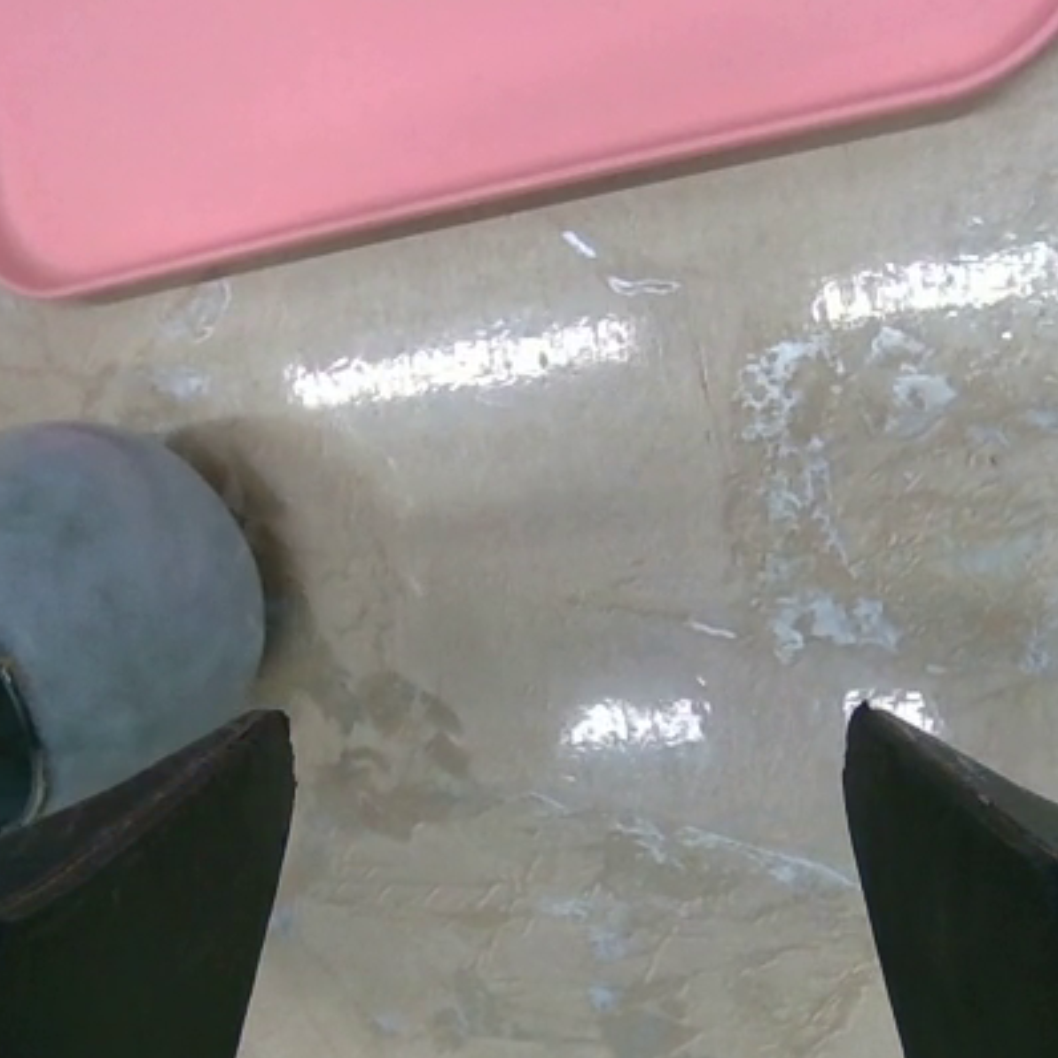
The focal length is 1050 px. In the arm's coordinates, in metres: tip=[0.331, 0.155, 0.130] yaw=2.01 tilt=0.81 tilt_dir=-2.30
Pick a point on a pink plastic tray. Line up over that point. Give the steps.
Pink plastic tray: pixel (474, 89)
Going straight down, the gripper lands at: (751, 616)
Offset right in the image ≈ -0.068 m
Offset up in the image ≈ 0.127 m
Image right, in the arm's axes = (cos(yaw), sin(yaw)) = (cos(2.01), sin(2.01)) = (-0.425, 0.905)
Image up, in the arm's axes = (-sin(yaw), cos(yaw)) = (-0.905, -0.425)
Move = offset right × image right + offset up × image up = -0.068 × (-0.425, 0.905) + 0.127 × (-0.905, -0.425) = (-0.086, -0.116) m
New position = tip + move = (0.331, 0.155) + (-0.086, -0.116) = (0.245, 0.039) m
Distance to move = √((-0.086)² + (-0.116)²) = 0.144 m
Already lined up (within 0.02 m)? 0.144 ≥ 0.02, so no
